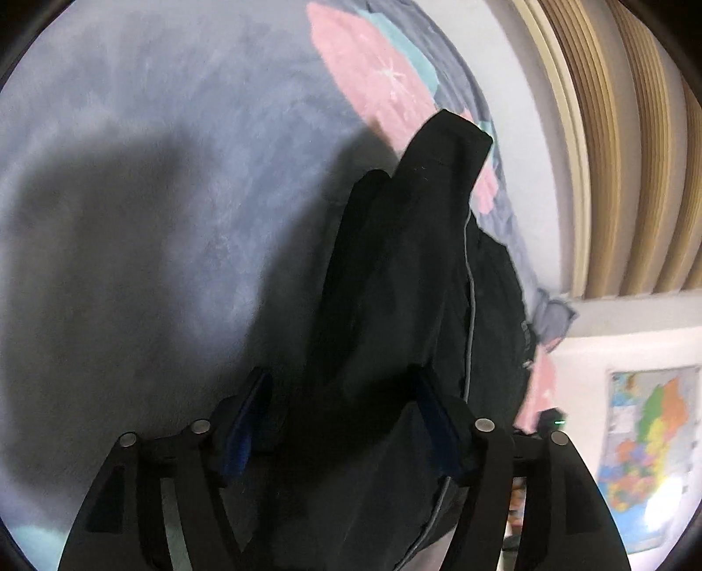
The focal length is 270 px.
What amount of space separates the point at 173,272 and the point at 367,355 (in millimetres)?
88

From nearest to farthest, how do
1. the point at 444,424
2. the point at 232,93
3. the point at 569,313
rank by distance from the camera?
the point at 444,424
the point at 232,93
the point at 569,313

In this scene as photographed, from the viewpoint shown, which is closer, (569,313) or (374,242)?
(374,242)

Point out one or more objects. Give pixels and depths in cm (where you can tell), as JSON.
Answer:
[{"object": "striped wooden headboard", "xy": [614, 145]}, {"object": "blue-grey blanket", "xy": [145, 185], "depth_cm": 8.1}, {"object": "coloured map", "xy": [645, 457]}]

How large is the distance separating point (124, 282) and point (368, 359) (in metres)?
0.104

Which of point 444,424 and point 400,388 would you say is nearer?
point 444,424

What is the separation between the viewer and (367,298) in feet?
0.372

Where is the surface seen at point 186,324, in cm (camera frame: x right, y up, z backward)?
(-6.7, -1.1, -9.9)

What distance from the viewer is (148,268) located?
86mm

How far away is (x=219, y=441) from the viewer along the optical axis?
0.208 feet

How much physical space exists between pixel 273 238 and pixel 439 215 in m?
0.088

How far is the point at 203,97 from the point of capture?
92mm

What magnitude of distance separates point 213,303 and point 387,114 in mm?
225

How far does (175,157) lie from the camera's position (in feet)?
0.292

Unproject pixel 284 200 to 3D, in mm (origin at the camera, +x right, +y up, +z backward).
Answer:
(-35, 53, -138)

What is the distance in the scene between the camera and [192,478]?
0.151 feet

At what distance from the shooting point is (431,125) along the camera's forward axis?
147mm

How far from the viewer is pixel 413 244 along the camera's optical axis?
4.98 inches
